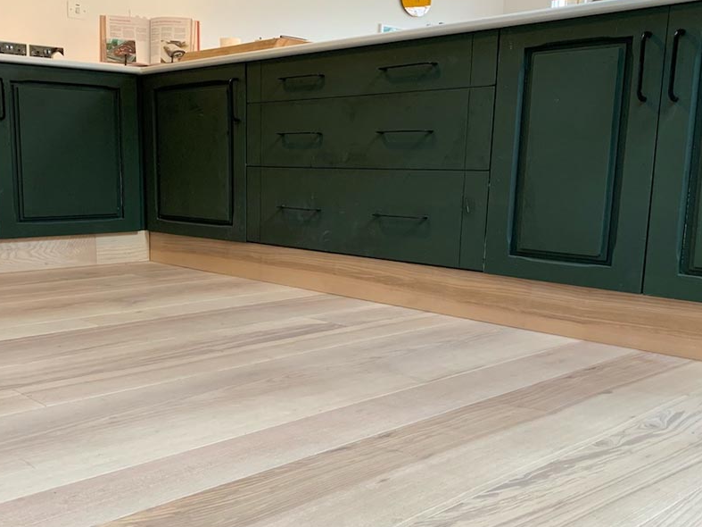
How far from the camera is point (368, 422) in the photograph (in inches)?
44.5

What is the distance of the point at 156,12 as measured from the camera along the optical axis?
3.16 metres

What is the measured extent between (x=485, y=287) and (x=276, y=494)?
3.94 feet

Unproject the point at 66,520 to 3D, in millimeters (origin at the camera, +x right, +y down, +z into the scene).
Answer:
(-341, 307, 777)

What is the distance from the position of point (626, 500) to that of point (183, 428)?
66 centimetres

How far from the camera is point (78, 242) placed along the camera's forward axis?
2725 millimetres

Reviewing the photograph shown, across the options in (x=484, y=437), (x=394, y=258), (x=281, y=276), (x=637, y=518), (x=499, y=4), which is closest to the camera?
(x=637, y=518)

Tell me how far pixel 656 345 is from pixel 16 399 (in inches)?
56.8

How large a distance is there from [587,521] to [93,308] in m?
1.54

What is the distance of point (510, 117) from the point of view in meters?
1.78

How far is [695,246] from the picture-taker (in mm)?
1531

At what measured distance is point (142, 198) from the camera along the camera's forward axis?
2.84 metres

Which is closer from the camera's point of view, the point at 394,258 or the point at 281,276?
the point at 394,258

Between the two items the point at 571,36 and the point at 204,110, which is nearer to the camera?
the point at 571,36

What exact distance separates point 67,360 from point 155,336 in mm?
263

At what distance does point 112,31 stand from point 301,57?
123cm

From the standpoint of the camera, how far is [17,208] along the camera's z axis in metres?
2.46

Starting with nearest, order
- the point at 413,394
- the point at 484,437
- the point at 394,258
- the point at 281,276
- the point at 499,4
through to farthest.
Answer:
the point at 484,437 < the point at 413,394 < the point at 394,258 < the point at 281,276 < the point at 499,4

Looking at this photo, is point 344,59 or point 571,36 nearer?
point 571,36

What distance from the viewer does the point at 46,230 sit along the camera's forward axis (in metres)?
2.55

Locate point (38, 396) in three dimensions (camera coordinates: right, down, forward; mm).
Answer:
(-578, 245, 1193)

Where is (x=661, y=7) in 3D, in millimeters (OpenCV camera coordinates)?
(703, -581, 1535)

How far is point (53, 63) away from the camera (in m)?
2.46
